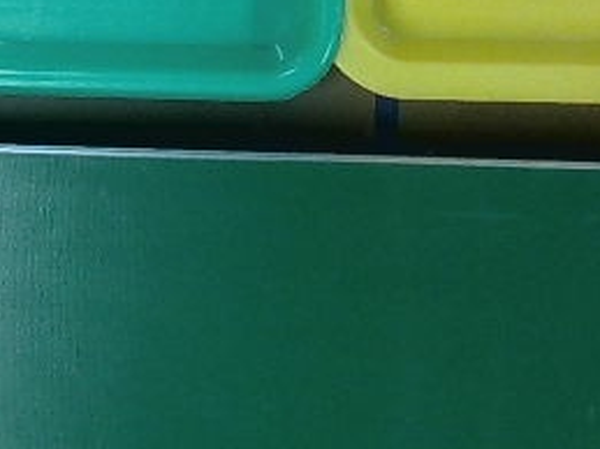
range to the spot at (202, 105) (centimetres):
44
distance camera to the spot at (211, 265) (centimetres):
38
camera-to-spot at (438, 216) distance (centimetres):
38
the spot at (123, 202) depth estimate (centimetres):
38
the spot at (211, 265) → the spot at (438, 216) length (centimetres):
8
